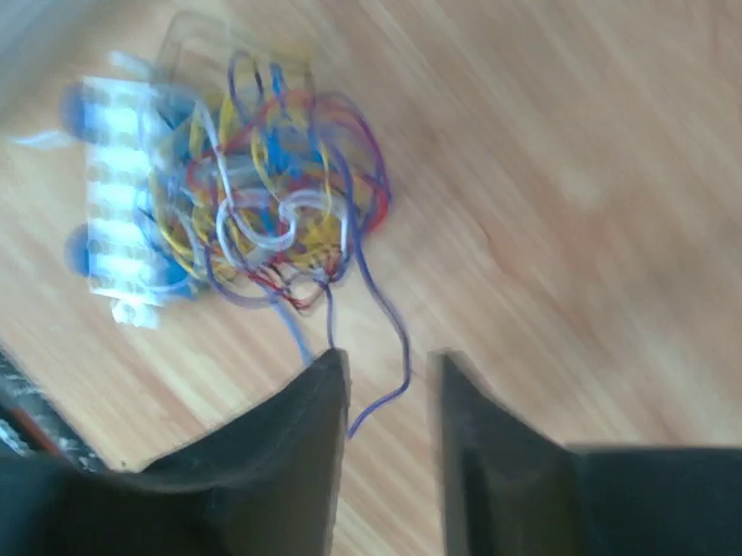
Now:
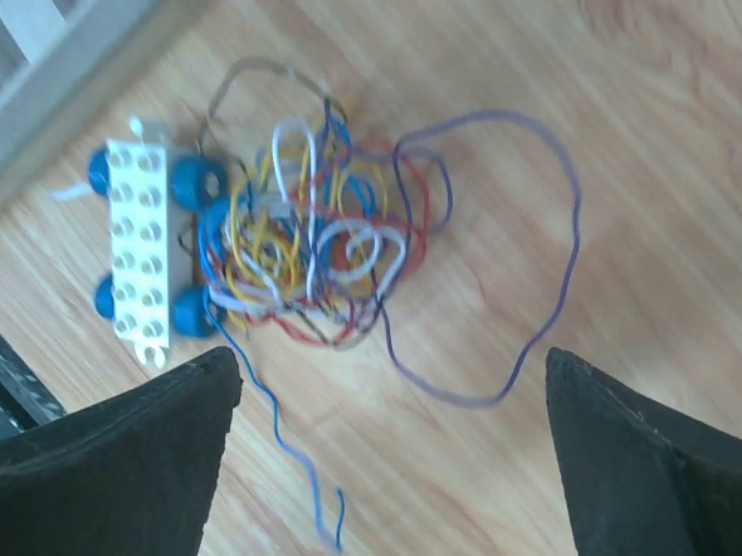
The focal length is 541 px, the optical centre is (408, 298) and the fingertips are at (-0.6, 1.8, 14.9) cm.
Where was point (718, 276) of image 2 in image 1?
[725, 235]
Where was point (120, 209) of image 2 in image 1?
[95, 152]
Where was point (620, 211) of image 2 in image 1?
[634, 171]
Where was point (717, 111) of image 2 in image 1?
[733, 73]
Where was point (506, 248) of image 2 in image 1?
[520, 208]
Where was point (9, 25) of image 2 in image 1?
out of view
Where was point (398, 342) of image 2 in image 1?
[398, 300]
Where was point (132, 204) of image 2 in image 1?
[110, 147]
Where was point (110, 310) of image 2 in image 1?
[83, 265]
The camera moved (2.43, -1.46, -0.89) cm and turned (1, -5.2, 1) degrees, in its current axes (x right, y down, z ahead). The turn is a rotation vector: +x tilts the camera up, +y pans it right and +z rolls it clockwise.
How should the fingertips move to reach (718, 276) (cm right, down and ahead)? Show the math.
In image 1: (725, 235)
Lens distortion: small
Without the rotation = (725, 235) rotated by (-1, 5.2, -1) degrees = (793, 235)
Shift in x = 793 - 718 = 75 px
Pixels from centre = 793 - 408 = 385 px
Depth = (focal length × move right - pixels from centre × move ahead) / shift = (541 × 2.43 - 385 × (-0.89)) / 75 = (1314.63 - (-342.65)) / 75 = 1657.28 / 75 = 22.1 cm
Right of the camera = (x - centre x) × depth / focal length = (718 - 408) × 22.1 / 541 = 12.7 cm
Down from the camera = (y - centre y) × depth / focal length = (276 - 298) × 22.1 / 541 = -0.9 cm
Offset = (right, down, depth) - fingertips = (12.7, -0.9, 22.1) - (-0.6, 1.8, 14.9) = (13.3, -2.7, 7.2) cm
Would closing now pinch that exact spot? no
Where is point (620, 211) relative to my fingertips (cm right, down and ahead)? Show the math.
In image 1: (634, 171)
Lens distortion: small
Without the rotation = (634, 171) rotated by (-1, 5.2, -1) degrees = (691, 171)
Shift in x = 691 - 620 = 71 px
Pixels from centre = 691 - 408 = 283 px
Depth = (focal length × move right - pixels from centre × move ahead) / shift = (541 × 2.43 - 283 × (-0.89)) / 71 = (1314.63 - (-251.87)) / 71 = 1566.5 / 71 = 22.1 cm
Right of the camera = (x - centre x) × depth / focal length = (620 - 408) × 22.1 / 541 = 8.7 cm
Down from the camera = (y - centre y) × depth / focal length = (211 - 298) × 22.1 / 541 = -3.6 cm
Offset = (right, down, depth) - fingertips = (8.7, -3.6, 22.1) - (-0.6, 1.8, 14.9) = (9.3, -5.4, 7.2) cm
Would closing now pinch that exact spot? no
